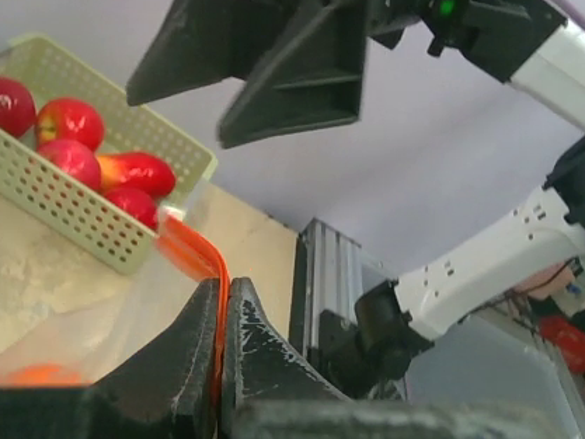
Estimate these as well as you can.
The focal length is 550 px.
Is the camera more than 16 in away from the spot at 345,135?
yes
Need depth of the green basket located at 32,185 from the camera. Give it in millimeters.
560 mm from the camera.
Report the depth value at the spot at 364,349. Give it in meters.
It's about 0.636 m away.
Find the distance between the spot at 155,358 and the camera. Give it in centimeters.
Depth: 9.1 cm.
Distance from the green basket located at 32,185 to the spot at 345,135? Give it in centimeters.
roughly 45.6 cm
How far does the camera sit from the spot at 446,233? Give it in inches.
It's about 36.5 in away.
